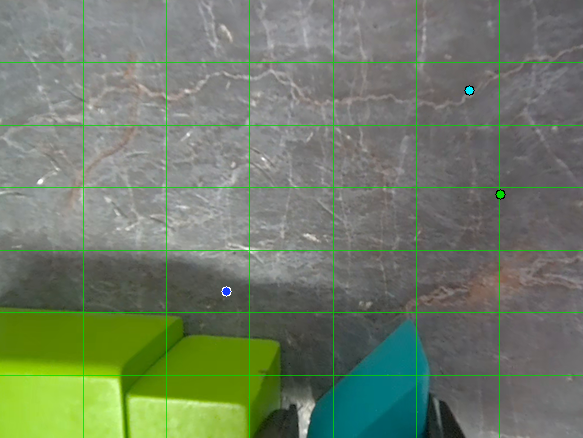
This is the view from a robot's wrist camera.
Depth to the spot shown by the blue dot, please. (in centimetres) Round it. 12 centimetres from the camera.
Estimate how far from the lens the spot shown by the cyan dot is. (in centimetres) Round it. Estimated at 10 centimetres.
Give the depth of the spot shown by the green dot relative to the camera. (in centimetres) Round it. Somewhere near 10 centimetres.
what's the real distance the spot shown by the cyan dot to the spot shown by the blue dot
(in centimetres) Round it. Estimated: 9 centimetres.
